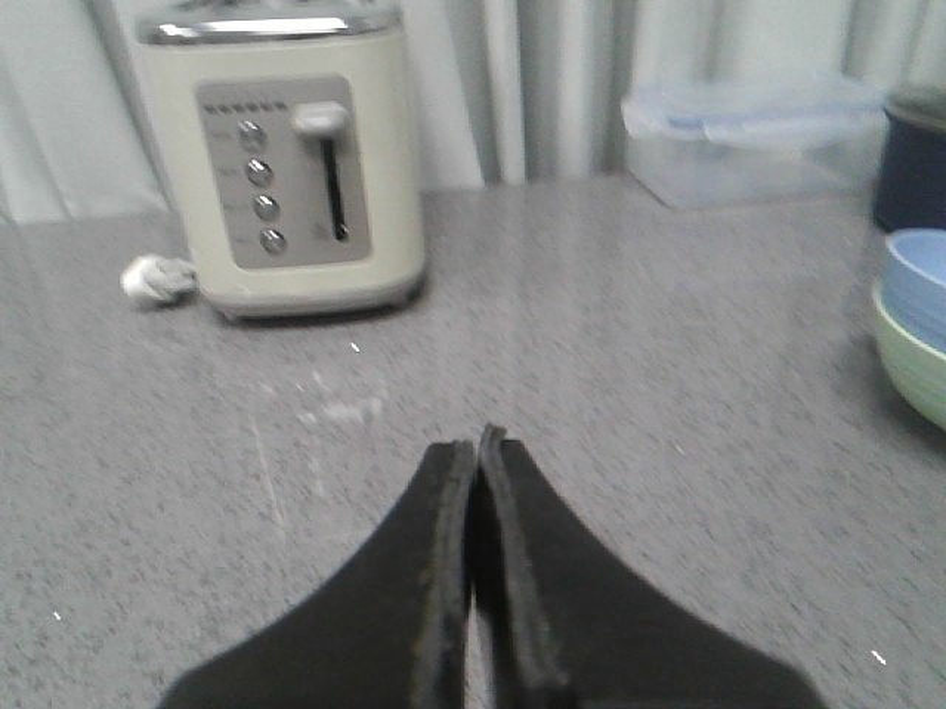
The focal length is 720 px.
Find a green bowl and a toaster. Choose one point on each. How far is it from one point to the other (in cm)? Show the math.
Green bowl: pixel (914, 365), depth ≈ 32.7 cm
Toaster: pixel (281, 99), depth ≈ 39.4 cm
Gap in the image plane ≈ 33.2 cm
Depth gap = 39.4 − 32.7 = 6.7 cm
Straight-line distance = √(gap in the image plane² + depth gap²) = √(33.2² + 6.7²) = 33.9 cm
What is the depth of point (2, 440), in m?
0.381
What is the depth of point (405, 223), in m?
0.454
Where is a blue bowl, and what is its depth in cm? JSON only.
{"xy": [914, 269], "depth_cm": 31.7}
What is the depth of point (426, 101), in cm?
65.4
